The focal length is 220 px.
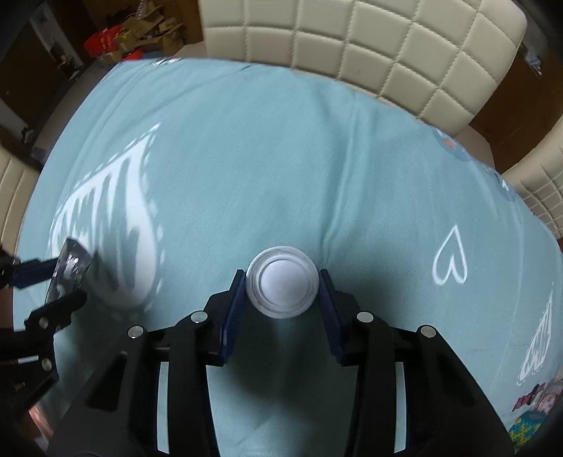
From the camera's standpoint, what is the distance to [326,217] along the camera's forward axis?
0.493ft

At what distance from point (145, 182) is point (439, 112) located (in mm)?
363

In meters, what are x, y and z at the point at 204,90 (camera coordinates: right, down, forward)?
(-0.078, -0.139, 0.180)

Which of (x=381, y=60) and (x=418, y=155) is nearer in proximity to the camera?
(x=418, y=155)

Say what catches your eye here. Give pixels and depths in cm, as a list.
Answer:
- round white cap [281,287]: 12.6 cm

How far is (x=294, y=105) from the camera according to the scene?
0.570 feet

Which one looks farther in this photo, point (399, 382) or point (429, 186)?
point (429, 186)

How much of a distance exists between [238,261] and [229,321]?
0.062 metres

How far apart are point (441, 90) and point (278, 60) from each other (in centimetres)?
23.1

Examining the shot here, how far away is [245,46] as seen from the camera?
23.2 cm

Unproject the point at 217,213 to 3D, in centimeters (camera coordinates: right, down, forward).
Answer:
(-4.5, -0.9, 15.0)

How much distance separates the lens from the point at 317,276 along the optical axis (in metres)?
0.130

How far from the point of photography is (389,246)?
0.477 ft

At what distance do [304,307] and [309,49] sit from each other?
30.1 centimetres

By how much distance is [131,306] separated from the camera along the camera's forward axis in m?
0.133

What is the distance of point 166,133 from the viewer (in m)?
0.168

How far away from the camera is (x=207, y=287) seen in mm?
138
